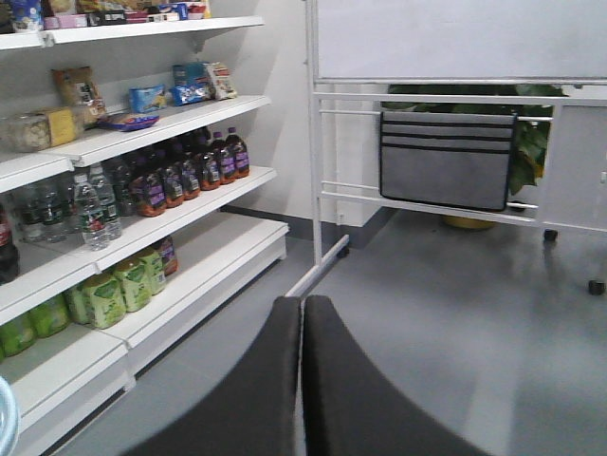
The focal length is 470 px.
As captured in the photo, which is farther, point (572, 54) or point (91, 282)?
point (91, 282)

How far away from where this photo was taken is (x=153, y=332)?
1.487 m

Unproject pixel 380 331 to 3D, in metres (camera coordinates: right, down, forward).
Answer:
(0.269, 0.397, 1.593)

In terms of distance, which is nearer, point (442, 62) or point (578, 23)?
point (578, 23)

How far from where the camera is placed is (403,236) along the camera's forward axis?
2.254 metres

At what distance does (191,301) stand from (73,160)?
2.005 ft

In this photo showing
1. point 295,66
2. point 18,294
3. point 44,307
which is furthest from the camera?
point 295,66

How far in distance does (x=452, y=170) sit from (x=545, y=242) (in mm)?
959

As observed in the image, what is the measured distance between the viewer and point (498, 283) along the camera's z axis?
1.820 metres

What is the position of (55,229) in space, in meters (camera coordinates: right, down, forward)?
(-0.748, 0.046, 1.435)

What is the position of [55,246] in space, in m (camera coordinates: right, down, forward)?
(-0.731, 0.096, 1.403)

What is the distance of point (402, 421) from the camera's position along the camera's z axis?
0.066 m

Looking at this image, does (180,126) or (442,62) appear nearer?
(442,62)

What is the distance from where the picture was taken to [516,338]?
1512 millimetres

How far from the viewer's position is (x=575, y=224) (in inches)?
53.03

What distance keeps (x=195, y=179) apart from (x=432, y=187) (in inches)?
32.50

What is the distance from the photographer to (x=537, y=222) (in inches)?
54.75

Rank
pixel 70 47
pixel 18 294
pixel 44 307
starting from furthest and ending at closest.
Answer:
pixel 70 47 → pixel 44 307 → pixel 18 294

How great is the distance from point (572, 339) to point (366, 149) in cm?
101.4

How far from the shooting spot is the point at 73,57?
1.524 m

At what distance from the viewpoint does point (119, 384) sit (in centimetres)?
139.2

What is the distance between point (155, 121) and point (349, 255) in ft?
3.428

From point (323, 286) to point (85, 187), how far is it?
963 millimetres
